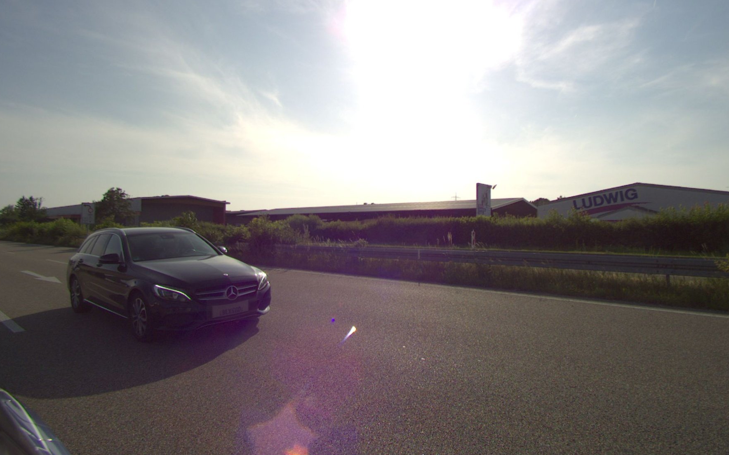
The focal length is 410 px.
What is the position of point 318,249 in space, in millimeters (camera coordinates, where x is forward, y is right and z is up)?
(14279, -1611, -740)

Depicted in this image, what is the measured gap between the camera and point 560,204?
4899cm

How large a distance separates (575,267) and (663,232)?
2149 centimetres

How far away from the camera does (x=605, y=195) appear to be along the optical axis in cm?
4594

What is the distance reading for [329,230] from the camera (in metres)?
45.5

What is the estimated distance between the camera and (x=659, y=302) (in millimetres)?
7307

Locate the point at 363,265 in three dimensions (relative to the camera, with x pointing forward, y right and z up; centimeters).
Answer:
(1240, -5, -111)

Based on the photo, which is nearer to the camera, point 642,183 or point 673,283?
point 673,283

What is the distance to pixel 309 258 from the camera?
47.4ft

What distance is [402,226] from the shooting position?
3871 cm

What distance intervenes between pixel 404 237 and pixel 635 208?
22534mm

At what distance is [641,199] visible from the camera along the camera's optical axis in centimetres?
4385

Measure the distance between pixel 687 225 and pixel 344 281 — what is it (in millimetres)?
24232

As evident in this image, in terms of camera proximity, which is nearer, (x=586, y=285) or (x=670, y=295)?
(x=670, y=295)

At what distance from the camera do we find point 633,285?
8380mm

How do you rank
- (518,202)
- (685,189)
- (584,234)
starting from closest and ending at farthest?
(584,234) → (685,189) → (518,202)

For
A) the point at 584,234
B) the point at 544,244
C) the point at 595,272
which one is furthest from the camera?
the point at 544,244

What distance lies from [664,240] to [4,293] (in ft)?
102

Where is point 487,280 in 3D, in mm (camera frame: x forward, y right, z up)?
(9686, 2883, -1194)

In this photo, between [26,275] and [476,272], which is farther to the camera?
[26,275]

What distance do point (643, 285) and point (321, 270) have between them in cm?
830

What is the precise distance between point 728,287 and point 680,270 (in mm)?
722

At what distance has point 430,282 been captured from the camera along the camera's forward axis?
33.3 feet
